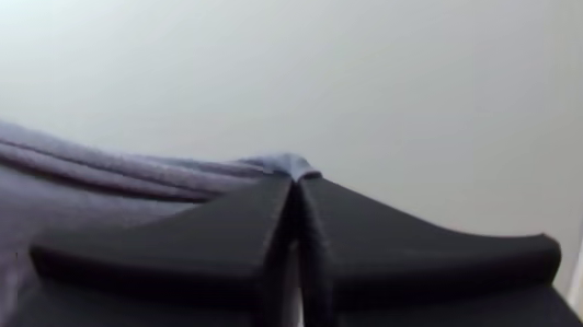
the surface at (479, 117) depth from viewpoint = 63.5cm
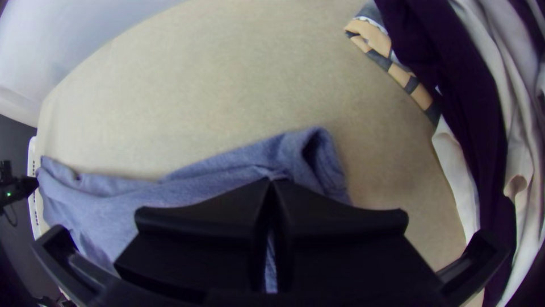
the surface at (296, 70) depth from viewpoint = 13.1cm
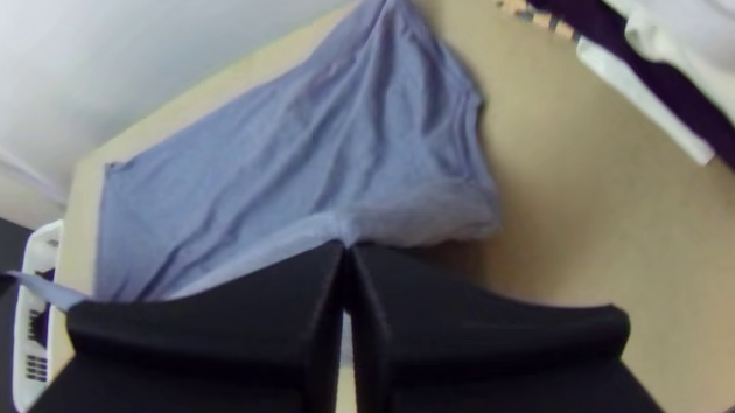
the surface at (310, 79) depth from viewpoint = 38.9cm
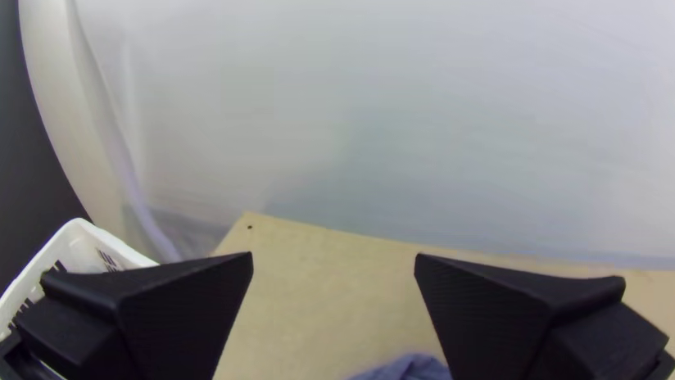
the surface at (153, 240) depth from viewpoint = 68.7cm
